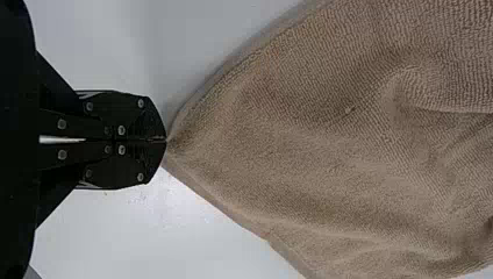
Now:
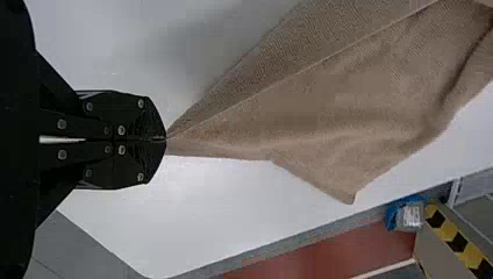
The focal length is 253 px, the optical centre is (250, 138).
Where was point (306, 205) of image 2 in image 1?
out of view
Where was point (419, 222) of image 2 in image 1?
out of view
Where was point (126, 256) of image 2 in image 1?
out of view
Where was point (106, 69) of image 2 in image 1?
hidden
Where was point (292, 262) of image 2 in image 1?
out of view
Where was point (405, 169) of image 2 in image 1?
out of view
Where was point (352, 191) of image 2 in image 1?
out of view
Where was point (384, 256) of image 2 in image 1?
out of view
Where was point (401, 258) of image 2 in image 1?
out of view
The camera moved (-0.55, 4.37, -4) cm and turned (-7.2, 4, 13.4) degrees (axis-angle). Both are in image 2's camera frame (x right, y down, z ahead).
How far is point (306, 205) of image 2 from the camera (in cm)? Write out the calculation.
Match in image 1: out of view, so can't triangulate
Depth ≈ 38.8 cm
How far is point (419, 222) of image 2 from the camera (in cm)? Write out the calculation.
Match in image 1: out of view, so can't triangulate
Depth ≈ 175.5 cm
